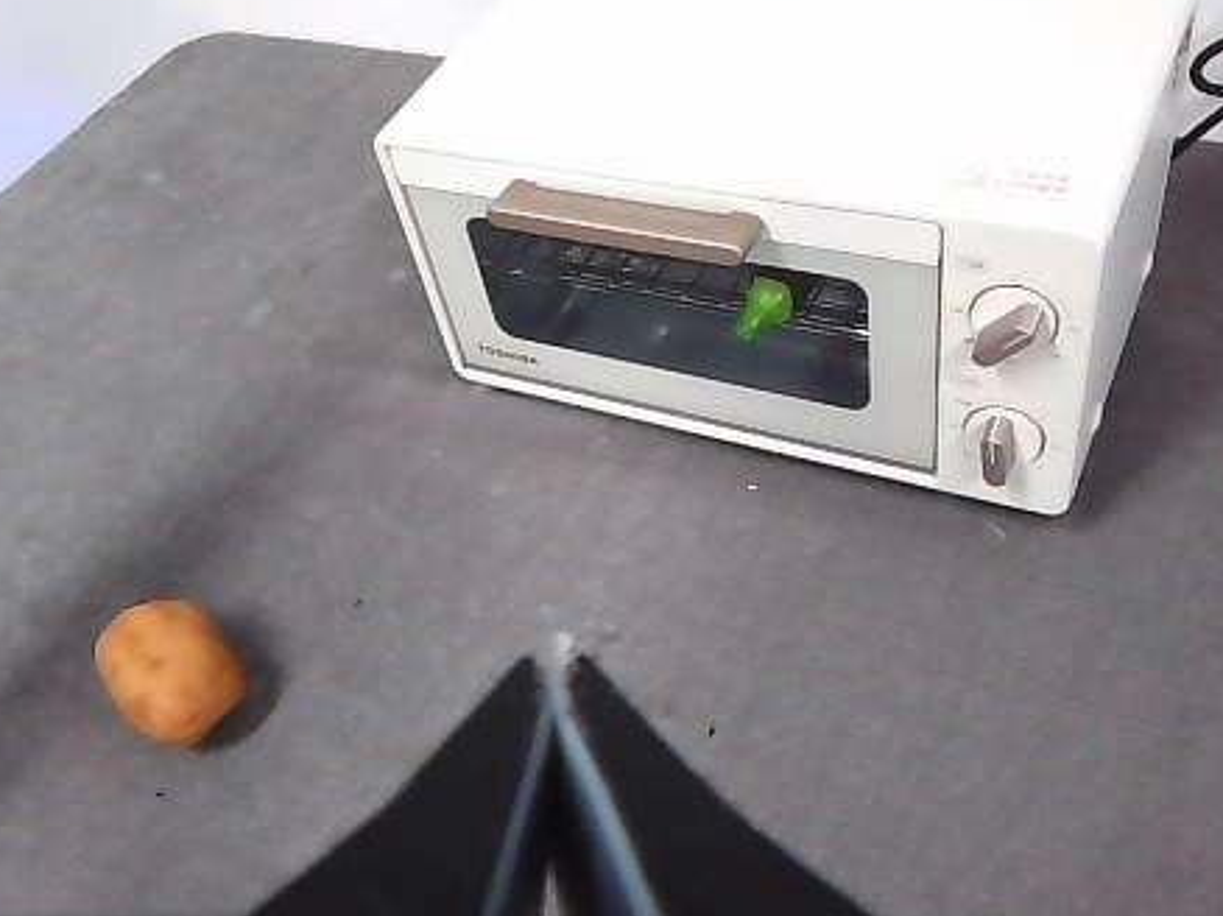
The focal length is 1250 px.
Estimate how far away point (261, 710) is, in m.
0.66
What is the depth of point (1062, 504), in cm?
62.2
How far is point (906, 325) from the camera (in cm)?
58.0
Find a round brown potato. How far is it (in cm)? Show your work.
Location: (166, 663)
Edge pixels: (118, 615), (219, 716)
Size in pixels = sqrt((219 - 118)**2 + (716 - 615)**2) = 143 px
Physical size ~ 7.7 cm
Distance = focal length * physical size / size in pixels = 1250 * 7.7 / 143 = 67.3 cm
